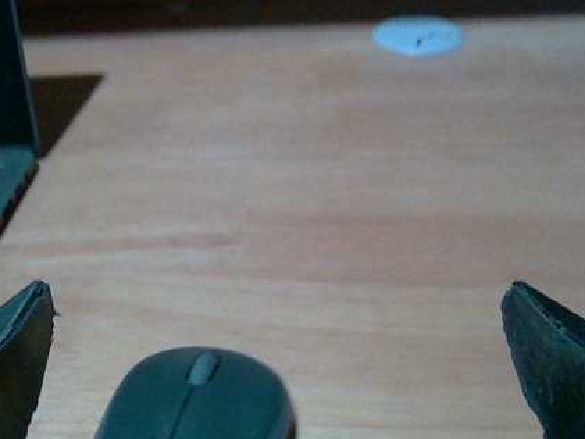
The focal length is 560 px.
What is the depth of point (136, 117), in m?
0.372
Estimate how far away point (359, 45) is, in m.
0.437
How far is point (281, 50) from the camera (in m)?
0.440
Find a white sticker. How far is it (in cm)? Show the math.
Position in the image: (418, 35)
Edges: (373, 36), (462, 36)
Span in pixels = 462 - 373 = 89 px
Actual span ≈ 6.9 cm
Distance from the camera = focal length * actual span / span in pixels = 560 * 6.9 / 89 = 43.4 cm
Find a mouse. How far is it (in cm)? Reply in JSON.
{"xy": [188, 431], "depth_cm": 15.2}
